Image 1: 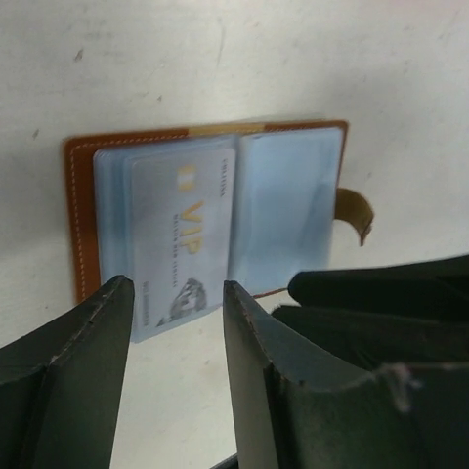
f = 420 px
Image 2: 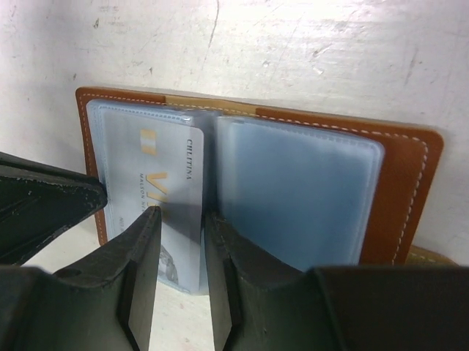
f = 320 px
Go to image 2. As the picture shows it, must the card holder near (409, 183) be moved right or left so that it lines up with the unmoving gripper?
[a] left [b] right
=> a
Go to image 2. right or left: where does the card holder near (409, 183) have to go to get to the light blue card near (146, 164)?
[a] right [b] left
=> b
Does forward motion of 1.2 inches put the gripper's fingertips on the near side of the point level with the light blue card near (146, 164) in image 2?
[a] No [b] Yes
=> a
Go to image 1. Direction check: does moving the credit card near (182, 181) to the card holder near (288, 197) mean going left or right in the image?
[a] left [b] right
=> b
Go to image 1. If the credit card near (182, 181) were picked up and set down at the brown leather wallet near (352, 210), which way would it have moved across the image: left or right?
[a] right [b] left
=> a
